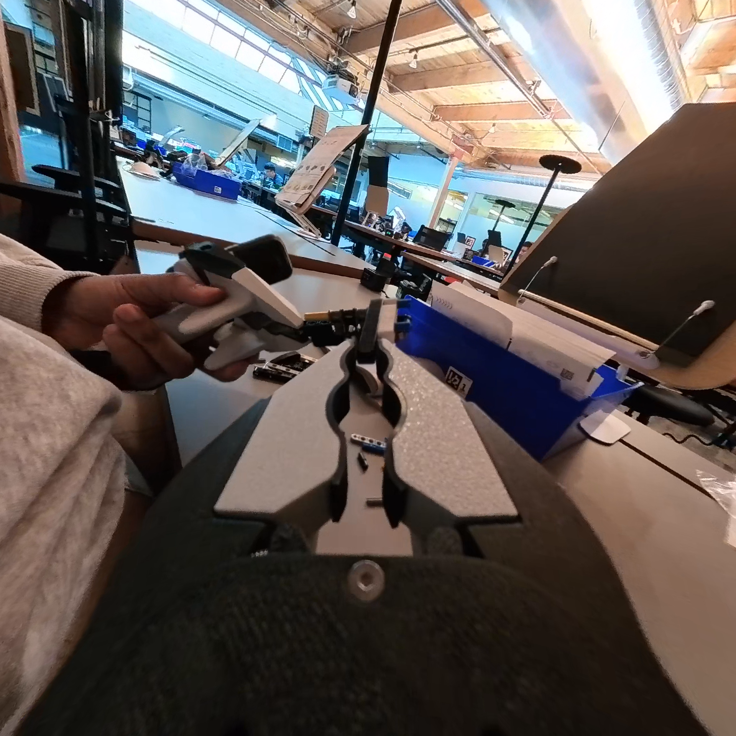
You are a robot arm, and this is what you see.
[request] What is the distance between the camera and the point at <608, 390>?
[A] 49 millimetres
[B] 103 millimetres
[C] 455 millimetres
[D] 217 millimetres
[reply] C
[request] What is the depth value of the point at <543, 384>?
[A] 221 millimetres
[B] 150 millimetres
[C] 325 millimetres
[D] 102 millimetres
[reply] C
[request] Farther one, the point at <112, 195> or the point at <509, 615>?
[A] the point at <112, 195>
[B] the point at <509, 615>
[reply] A
